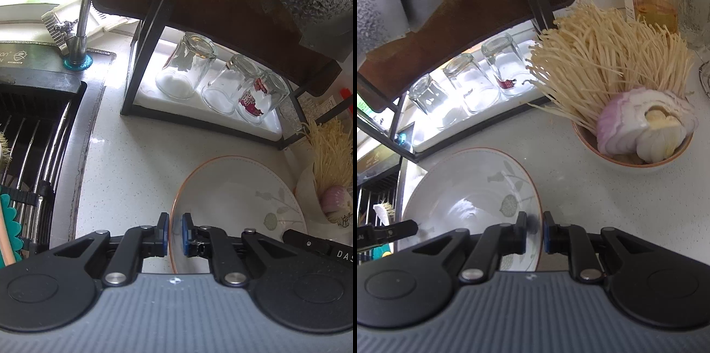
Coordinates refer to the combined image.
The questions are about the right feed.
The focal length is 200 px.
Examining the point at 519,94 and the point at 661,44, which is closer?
the point at 661,44

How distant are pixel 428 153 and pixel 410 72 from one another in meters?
0.141

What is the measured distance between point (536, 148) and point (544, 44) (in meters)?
0.127

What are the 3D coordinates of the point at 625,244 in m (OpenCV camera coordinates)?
(0.040, 0.030, 0.078)

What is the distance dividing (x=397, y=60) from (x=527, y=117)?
0.732 ft

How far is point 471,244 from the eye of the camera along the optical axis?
0.086 metres

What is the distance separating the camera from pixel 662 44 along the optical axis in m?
0.128

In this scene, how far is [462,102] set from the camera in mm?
310

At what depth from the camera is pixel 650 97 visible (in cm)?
11.3

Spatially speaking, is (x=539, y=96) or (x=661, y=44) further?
(x=539, y=96)

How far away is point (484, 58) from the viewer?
24.2 cm

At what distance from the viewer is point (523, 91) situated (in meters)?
0.263

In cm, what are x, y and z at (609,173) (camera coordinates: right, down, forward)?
(8.2, -0.3, 20.6)

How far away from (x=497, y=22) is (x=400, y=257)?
0.282 metres

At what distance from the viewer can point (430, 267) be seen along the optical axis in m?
0.055

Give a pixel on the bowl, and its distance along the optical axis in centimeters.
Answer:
[632,160], 14.4 centimeters

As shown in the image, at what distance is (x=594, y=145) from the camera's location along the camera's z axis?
0.159m

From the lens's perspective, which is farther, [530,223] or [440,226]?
[440,226]
